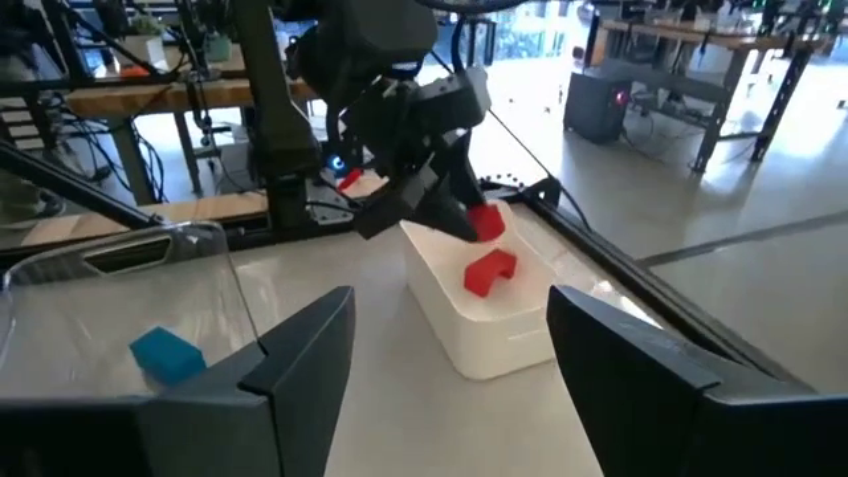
> In a Cartesian frame with y pointing up over the image, would subtracting the y of the red block at [496, 265] from the y of the small blue block at [168, 358] give a negative or positive number?
negative
> Sliding the small blue block at [168, 358] toward the red block at [496, 265]? Push it right or left, as the camera sees it?
right
> If a horizontal line sweeps up the photo from its bottom edge, which would it touch first, the red block at [496, 265] or the small blue block at [168, 358]?
the small blue block
> If a grasp were aimed at the exact centre of this view, on which side of the gripper would the small blue block at [168, 358] be, right or left?
left
